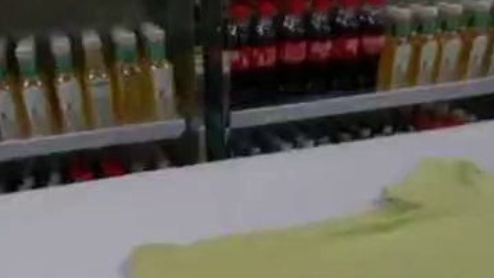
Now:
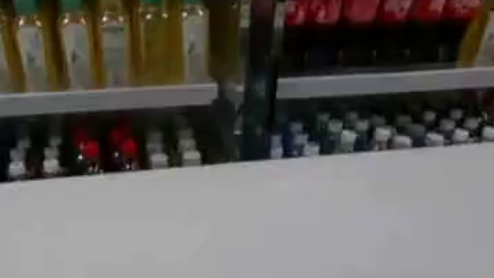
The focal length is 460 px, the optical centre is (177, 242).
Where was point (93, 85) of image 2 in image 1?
[84, 128]
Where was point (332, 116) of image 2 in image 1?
[283, 139]
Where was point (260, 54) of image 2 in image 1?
[214, 94]
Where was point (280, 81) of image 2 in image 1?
[233, 113]
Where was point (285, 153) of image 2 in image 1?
hidden
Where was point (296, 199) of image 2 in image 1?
[228, 182]
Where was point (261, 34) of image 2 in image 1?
[214, 78]
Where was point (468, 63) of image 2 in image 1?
[385, 87]
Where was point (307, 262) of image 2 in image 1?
[230, 213]
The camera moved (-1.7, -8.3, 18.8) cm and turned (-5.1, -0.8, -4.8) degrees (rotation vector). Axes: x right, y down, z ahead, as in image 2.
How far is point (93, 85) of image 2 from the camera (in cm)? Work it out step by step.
In image 1: (84, 128)
Lens distortion: small
With the camera's turn undone = (84, 128) rotated by (5.1, 0.8, 4.8) degrees = (100, 76)
Shift in y = 76 - 85 = -9 px, too small to triangulate
Depth ≈ 86.0 cm
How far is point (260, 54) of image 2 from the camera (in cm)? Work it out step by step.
In image 1: (214, 94)
Lens distortion: small
With the camera's turn undone = (214, 94) rotated by (5.1, 0.8, 4.8) degrees = (236, 51)
Shift in x = 236 - 260 = -24 px
Pixels from centre = 236 - 177 = 59 px
Depth = (focal length · move right - pixels from centre · move ahead) / shift = (460 · (-1.7) - 59 · 18.8) / (-24) = (-782 - 1109.2) / (-24) = -1891.2 / (-24) = 78.8 cm
